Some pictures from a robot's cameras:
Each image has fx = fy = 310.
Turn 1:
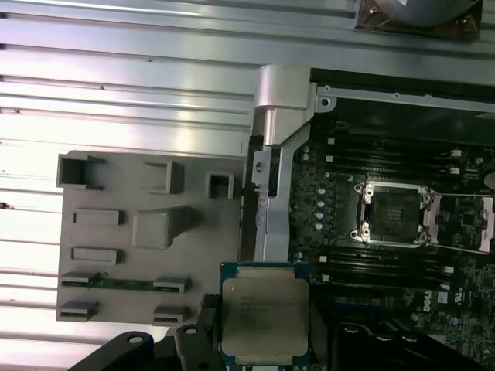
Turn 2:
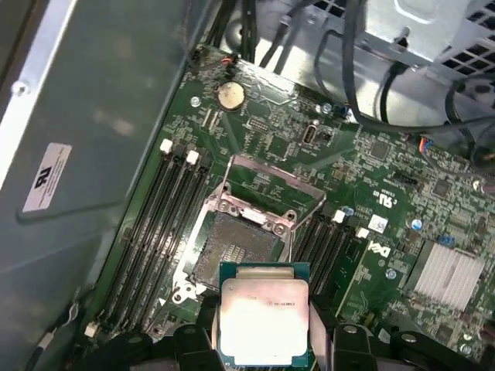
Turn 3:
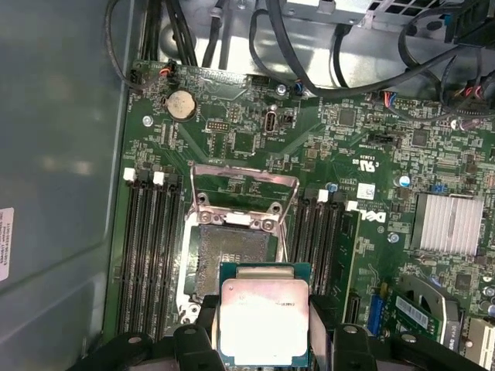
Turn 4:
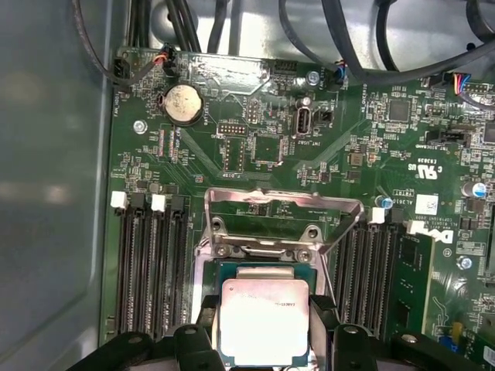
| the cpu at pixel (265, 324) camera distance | 5.8 in. |
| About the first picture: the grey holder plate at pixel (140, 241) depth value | 9.4 in. |
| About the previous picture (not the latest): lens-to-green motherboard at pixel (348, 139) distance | 9.1 in. |
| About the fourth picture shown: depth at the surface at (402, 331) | 4.2 in. |
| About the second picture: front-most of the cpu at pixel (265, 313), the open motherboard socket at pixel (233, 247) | The cpu. |
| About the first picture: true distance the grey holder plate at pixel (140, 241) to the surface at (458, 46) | 17.9 in. |
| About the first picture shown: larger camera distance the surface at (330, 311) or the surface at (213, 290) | The surface at (213, 290). |
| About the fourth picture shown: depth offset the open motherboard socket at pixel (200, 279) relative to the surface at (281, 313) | 1.2 in. |
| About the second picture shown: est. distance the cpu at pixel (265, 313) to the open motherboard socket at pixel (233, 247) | 3.7 in. |
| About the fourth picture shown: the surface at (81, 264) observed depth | 6.2 in. |
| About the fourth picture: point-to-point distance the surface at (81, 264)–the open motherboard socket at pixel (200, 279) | 2.5 in. |
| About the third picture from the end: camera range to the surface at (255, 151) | 9.4 in. |
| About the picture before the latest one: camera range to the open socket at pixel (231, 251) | 9.1 in. |
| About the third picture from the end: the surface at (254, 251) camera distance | 9.4 in. |
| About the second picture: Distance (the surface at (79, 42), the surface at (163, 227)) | 5.9 in. |
